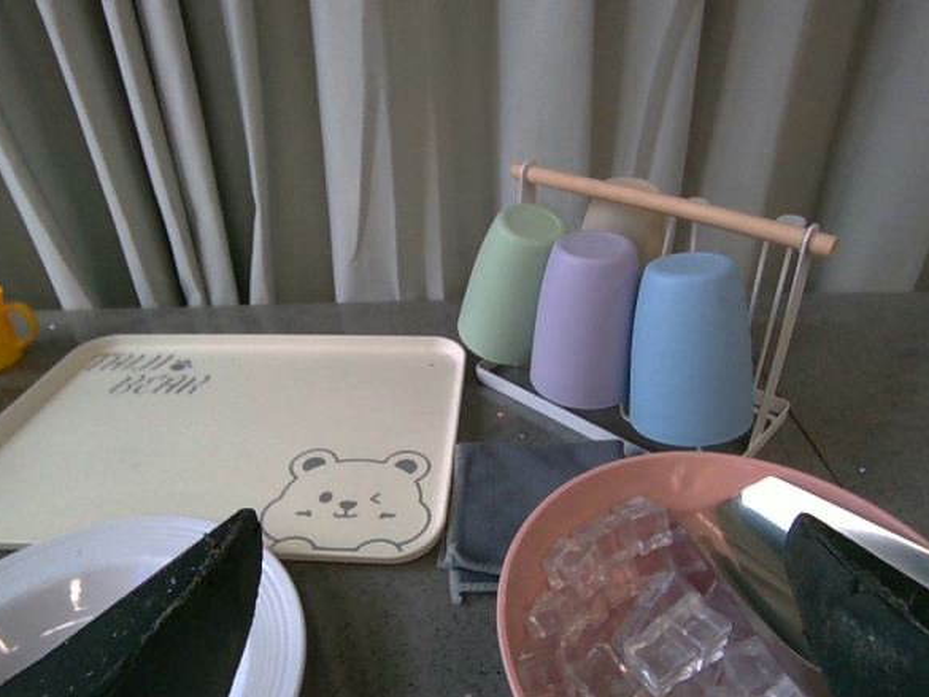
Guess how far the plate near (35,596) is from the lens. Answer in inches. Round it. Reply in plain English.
Close to 14 in.
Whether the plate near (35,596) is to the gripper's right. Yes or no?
No
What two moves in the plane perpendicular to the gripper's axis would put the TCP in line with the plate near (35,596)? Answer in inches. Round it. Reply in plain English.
The gripper should go 10 in to the left and 8 in down.
